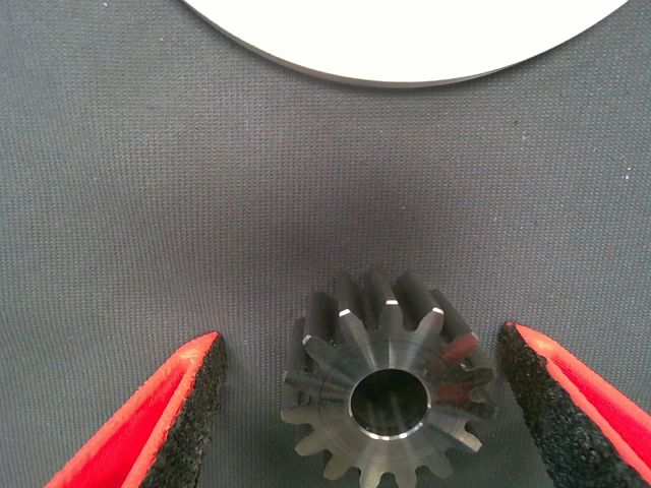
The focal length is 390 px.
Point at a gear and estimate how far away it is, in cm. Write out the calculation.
Location: (388, 376)
Edges: (284, 379), (491, 379)
Span in the image = 491 - 284 = 207 px
Actual span ≈ 4.1 cm
Distance = focal length · actual span / span in the image = 390 · 4.1 / 207 = 7.7 cm
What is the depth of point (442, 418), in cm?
7.8
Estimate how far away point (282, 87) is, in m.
0.082
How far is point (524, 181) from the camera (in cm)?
8.8
